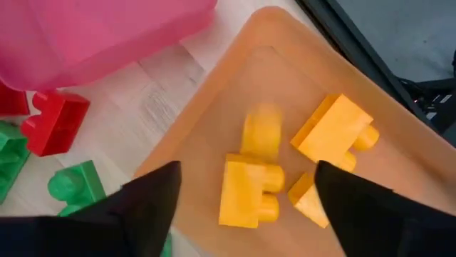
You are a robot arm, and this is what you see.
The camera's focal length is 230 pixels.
1. Tell me the gap between the fingertips and the blurred yellow block at [261, 132].
My estimate: 122 mm.
